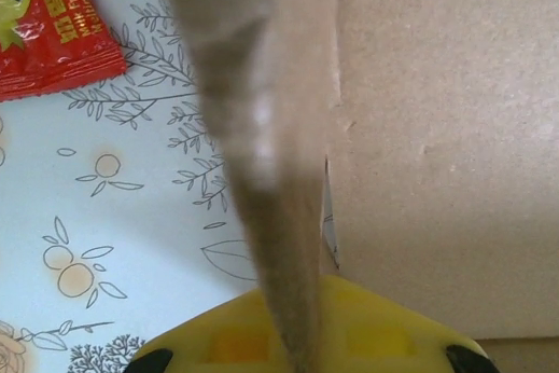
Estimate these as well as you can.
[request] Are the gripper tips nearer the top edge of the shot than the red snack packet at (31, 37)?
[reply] no
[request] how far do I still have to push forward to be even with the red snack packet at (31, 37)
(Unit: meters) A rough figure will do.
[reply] 0.07 meters
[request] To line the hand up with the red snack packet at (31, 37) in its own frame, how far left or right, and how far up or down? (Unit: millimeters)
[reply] left: 89 millimeters, then up: 45 millimeters
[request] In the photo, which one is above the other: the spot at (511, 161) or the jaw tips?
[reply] the spot at (511, 161)
